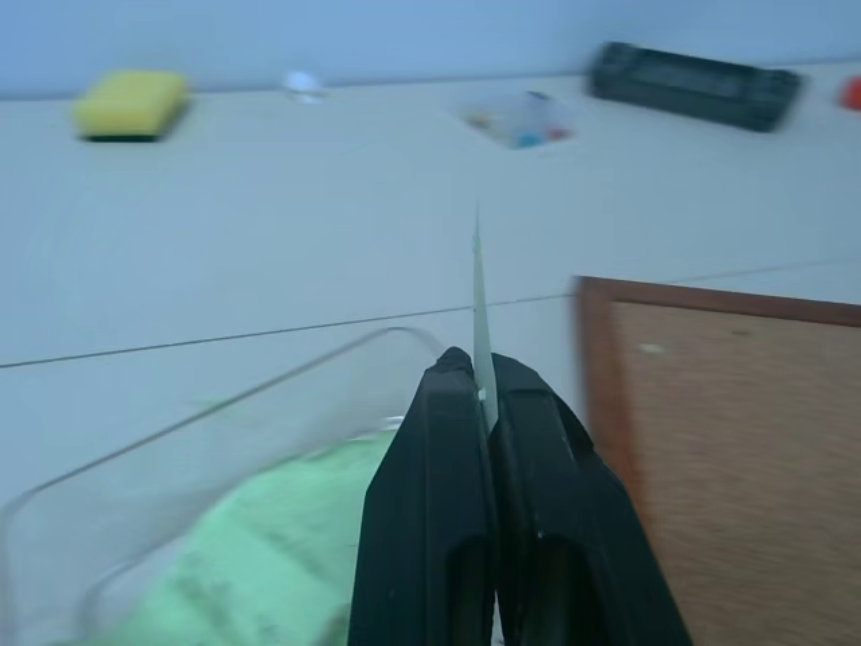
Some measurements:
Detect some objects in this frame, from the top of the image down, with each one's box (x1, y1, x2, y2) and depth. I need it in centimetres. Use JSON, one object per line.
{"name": "small white object", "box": [283, 70, 324, 104], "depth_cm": 53.0}
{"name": "clear bag of pushpins", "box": [459, 92, 574, 148], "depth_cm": 51.2}
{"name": "cork board", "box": [580, 280, 861, 646], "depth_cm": 24.1}

